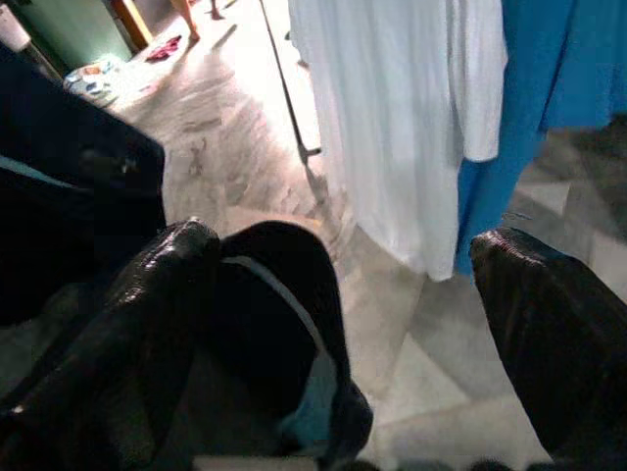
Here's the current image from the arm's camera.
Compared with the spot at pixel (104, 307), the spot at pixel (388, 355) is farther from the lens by 0.74 meters.
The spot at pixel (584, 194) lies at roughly 0.90 meters from the camera.
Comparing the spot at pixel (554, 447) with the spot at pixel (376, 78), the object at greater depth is the spot at pixel (376, 78).
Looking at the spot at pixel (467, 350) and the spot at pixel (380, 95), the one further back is the spot at pixel (467, 350).
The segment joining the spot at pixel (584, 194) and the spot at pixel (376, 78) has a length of 0.60 meters.
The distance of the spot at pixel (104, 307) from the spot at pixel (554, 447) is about 0.08 meters.
